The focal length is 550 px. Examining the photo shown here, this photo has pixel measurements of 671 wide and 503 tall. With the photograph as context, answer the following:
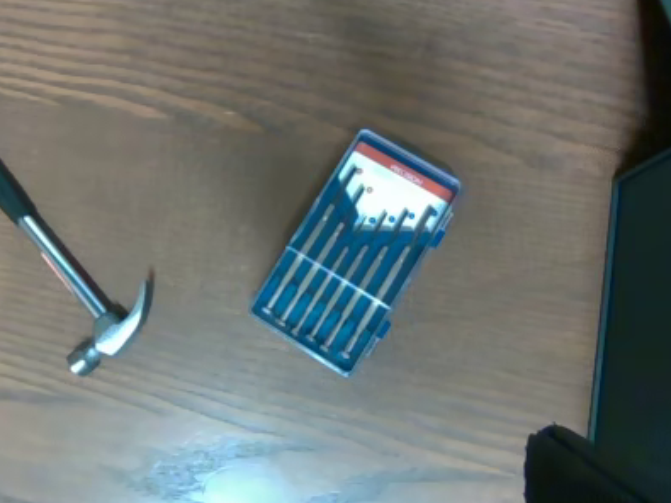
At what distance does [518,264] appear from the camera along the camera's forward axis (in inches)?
13.51

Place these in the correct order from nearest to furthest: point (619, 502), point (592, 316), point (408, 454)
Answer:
point (619, 502)
point (408, 454)
point (592, 316)

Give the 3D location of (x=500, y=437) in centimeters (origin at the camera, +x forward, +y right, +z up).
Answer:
(32.5, 9.2, -10.5)

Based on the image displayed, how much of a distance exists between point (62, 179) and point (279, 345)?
0.570ft

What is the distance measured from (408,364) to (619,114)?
0.201 m

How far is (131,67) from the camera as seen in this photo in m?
0.348

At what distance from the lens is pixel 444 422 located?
324mm

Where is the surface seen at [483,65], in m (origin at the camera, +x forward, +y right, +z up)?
(0.363, 0.091, 0.117)

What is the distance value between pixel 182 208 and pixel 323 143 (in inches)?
3.80

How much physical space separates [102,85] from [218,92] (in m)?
0.077

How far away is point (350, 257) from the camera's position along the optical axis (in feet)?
1.074

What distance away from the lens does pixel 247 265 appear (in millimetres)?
331

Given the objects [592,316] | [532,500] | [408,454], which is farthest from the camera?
[592,316]

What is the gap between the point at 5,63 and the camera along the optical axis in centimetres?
34.3

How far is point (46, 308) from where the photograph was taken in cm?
31.8

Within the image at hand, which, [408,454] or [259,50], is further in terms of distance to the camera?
[259,50]

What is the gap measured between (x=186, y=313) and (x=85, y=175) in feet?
0.361

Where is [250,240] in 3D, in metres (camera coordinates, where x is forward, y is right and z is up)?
(0.334, -0.053, 0.007)

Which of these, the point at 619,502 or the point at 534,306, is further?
the point at 534,306

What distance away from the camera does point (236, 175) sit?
34.0cm

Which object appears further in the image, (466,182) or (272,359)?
(466,182)

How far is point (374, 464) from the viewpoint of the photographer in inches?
12.50

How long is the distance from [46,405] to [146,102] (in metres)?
0.199
